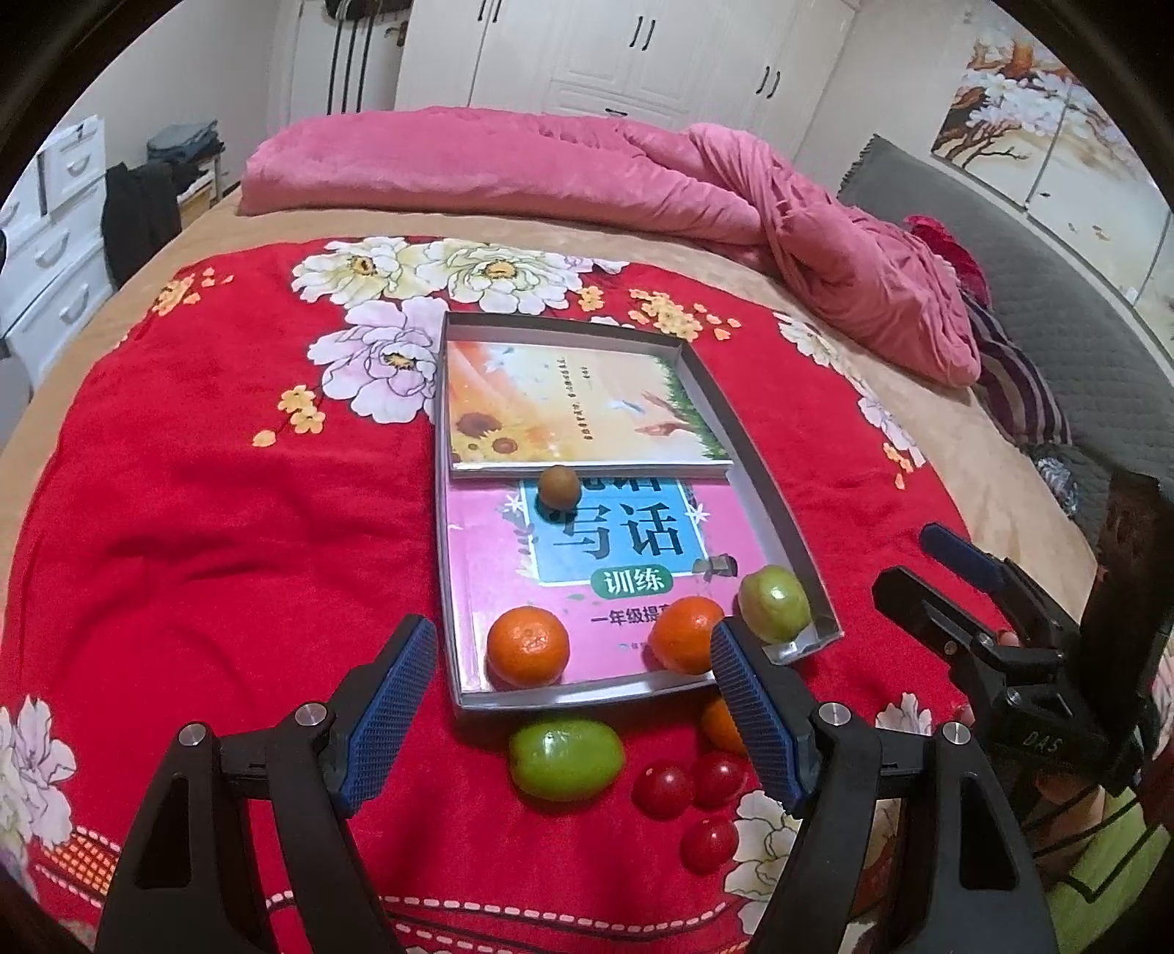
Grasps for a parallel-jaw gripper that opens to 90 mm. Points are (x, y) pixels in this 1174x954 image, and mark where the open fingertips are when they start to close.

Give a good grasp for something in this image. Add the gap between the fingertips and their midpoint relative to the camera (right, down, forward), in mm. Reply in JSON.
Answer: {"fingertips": [[650, 857], [759, 826]], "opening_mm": 66, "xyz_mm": [66, 172, 175]}

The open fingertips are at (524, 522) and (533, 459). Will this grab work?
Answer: No

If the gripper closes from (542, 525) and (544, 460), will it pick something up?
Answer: Yes

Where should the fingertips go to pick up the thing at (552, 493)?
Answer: [[508, 480], [607, 503]]

